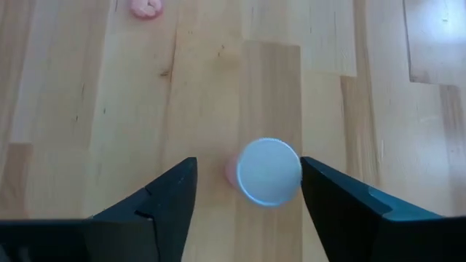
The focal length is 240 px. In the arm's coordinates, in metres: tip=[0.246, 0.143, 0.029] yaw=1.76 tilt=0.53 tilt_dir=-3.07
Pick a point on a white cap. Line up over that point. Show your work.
White cap: at (269, 172)
Where the gripper would land: (255, 172)
Gap right in the image ≈ 0.005 m
Gap up in the image ≈ 0.000 m
Image right, in the arm's axes = (cos(yaw), sin(yaw)) = (cos(1.76), sin(1.76)) = (-0.188, 0.982)
Image up, in the arm's axes = (-sin(yaw), cos(yaw)) = (-0.982, -0.188)
Move = gap right · image right + gap up · image up = 0.005 · (-0.188, 0.982) + 0.000 · (-0.982, -0.188) = (-0.001, 0.005) m
New position = tip + move = (0.246, 0.143) + (-0.001, 0.005) = (0.245, 0.148) m
Distance to move = √((-0.001)² + 0.005²) = 0.005 m
Lined up to begin with (within 0.02 m)? 0.005 < 0.02, so yes
